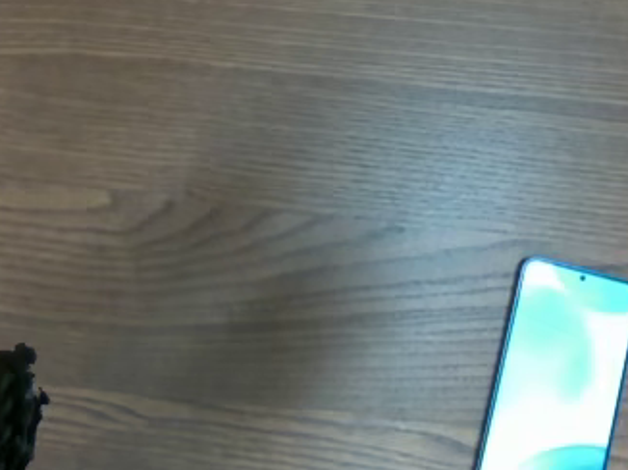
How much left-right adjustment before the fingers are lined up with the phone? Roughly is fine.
5 in to the right.
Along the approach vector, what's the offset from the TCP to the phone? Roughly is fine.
8 in.
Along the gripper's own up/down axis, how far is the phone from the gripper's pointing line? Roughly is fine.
9 in down.
